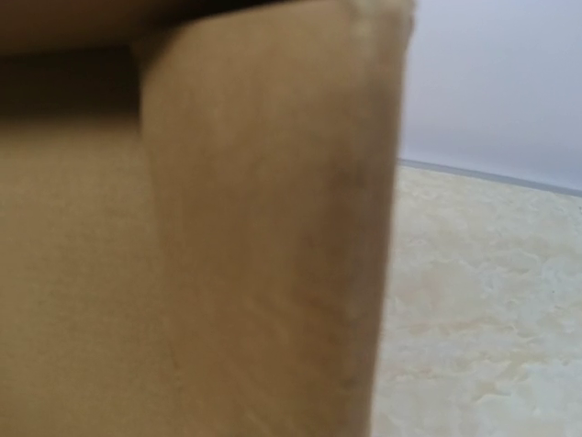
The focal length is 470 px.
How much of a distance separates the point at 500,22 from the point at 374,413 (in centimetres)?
37.7

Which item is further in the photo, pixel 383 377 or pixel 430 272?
pixel 430 272

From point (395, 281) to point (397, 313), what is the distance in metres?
0.033

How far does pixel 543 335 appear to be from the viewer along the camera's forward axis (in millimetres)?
322

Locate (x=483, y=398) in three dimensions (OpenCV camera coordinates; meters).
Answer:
(0.126, 0.118, 0.284)

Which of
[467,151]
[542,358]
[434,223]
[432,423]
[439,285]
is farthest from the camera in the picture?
[467,151]

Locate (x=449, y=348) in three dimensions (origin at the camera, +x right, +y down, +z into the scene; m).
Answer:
(0.112, 0.092, 0.316)

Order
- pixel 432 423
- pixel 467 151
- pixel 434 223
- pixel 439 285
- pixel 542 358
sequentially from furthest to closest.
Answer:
pixel 467 151 > pixel 434 223 > pixel 439 285 > pixel 542 358 > pixel 432 423

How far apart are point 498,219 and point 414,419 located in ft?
0.763

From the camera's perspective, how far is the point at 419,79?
47.7 centimetres

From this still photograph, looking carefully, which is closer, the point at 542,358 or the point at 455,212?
the point at 542,358

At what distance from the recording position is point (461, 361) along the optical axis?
1.008 feet

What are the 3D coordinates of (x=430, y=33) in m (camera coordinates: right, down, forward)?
(0.140, -0.186, 0.444)

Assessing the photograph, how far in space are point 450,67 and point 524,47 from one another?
0.078m

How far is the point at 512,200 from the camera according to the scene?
45.3 cm

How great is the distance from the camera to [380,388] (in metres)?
0.292

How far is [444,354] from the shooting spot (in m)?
0.312

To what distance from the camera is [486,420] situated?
0.892 ft

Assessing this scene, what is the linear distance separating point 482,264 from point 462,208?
0.252ft

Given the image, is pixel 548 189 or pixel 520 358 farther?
pixel 548 189

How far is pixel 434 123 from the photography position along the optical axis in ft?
1.652

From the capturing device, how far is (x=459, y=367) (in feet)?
0.995

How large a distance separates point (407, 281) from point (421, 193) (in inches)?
4.95
